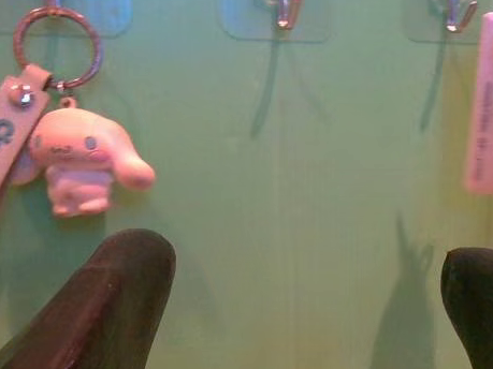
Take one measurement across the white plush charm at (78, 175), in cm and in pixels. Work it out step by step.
Physical span ≈ 3.8 cm
Edge pixels: (52, 210), (117, 123)
Span in the image = √((117 − 52)² + (210 − 123)²) = 109 px
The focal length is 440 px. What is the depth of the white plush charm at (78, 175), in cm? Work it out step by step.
Distance = focal length × physical span / span in the image = 440 × 3.8 / 109 = 15.3 cm
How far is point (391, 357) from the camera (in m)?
0.239
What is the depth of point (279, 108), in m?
0.191
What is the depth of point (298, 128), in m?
0.196
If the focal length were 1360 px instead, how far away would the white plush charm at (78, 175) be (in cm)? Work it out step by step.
Distance = focal length × physical span / span in the image = 1360 × 3.8 / 109 = 47.4 cm
